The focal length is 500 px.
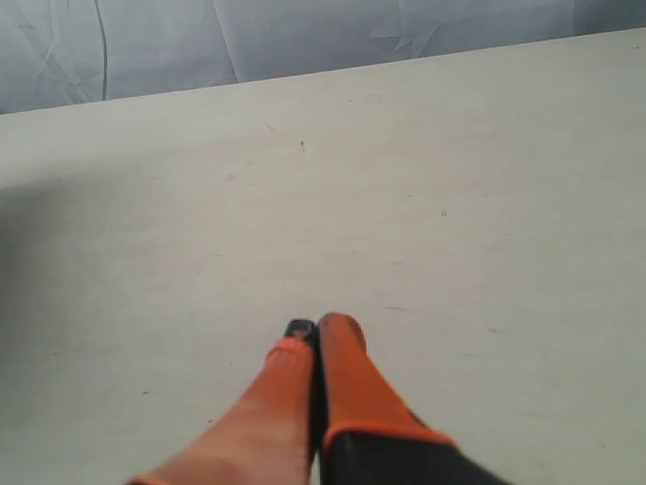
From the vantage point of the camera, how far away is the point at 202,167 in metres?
0.507

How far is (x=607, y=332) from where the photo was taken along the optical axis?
29.0 cm

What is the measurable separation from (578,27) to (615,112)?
25.2 centimetres

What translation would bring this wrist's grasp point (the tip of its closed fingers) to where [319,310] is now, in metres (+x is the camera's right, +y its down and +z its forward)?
(-0.001, 0.029, 0.217)

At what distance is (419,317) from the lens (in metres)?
0.319

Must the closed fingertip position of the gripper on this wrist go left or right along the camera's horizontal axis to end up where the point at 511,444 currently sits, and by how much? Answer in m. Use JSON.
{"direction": "right", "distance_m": 0.096}

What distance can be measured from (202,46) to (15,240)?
0.374 metres

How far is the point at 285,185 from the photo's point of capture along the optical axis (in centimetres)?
45.9

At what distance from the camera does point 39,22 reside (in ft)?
2.257

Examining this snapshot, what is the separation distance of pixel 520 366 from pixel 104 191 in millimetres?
412

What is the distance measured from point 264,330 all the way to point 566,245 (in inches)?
8.48

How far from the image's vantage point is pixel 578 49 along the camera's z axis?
57.2cm

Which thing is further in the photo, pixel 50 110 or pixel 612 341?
pixel 50 110

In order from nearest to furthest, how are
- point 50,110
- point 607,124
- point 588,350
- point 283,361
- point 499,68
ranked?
point 283,361 < point 588,350 < point 607,124 < point 499,68 < point 50,110

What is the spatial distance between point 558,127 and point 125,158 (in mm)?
441

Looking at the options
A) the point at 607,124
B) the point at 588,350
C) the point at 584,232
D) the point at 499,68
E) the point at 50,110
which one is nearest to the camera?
the point at 588,350

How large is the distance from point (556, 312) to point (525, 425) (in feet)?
0.260

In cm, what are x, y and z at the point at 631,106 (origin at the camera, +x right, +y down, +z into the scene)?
(28.6, -10.5, 46.4)

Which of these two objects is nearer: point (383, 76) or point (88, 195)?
point (88, 195)

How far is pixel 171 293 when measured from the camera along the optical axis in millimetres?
373

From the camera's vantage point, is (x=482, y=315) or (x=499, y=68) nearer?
(x=482, y=315)

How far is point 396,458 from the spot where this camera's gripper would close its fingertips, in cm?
5.7

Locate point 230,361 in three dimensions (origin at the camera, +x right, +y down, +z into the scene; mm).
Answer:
(-58, 89, 317)

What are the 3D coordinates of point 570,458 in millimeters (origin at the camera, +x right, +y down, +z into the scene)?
(120, 114, 242)

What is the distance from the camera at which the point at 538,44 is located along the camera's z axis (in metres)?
0.598

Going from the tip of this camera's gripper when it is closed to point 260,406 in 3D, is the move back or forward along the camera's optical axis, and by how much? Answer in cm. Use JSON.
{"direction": "back", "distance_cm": 4.3}

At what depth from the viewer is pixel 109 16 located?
68.1cm
